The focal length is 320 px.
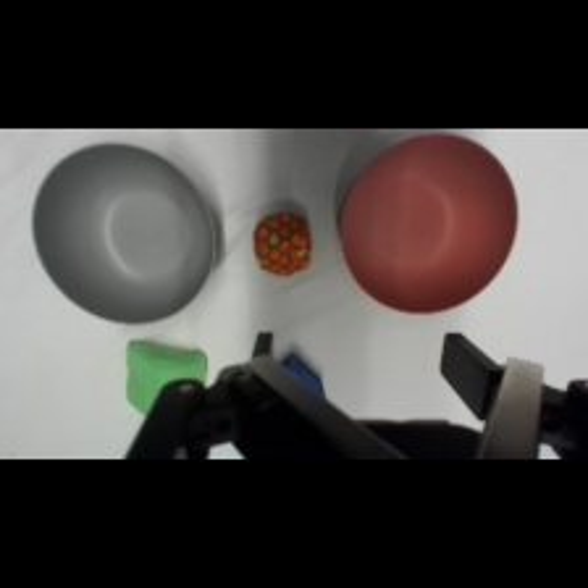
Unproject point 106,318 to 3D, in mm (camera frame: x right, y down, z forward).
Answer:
(-194, 22, 326)

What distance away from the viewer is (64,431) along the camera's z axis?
42.7 cm

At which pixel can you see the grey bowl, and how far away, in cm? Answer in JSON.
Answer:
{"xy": [122, 232], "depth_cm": 36.3}

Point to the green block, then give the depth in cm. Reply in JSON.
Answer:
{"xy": [164, 368], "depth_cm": 36.3}

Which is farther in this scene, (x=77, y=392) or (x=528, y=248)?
(x=77, y=392)

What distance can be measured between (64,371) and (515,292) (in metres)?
0.578

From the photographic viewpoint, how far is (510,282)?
391 millimetres

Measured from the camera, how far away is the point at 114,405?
0.419 meters

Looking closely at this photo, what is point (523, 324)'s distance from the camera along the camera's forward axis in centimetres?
40.5

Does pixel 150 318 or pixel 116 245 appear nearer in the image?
pixel 150 318

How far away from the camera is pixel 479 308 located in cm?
39.8

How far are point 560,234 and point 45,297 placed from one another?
0.620 metres

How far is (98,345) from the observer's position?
39.8cm

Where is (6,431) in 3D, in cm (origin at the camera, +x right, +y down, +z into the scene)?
(-38.7, 18.0, 42.6)

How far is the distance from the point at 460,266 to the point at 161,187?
34.4 cm

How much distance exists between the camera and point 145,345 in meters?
0.389

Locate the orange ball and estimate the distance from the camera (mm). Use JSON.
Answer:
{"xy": [282, 242], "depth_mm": 318}

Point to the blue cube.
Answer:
[300, 374]

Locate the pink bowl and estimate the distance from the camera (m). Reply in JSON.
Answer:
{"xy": [426, 221], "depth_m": 0.365}

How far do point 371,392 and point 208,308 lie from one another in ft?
0.786

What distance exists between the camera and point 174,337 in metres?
0.397

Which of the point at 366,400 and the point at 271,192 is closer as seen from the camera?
the point at 271,192
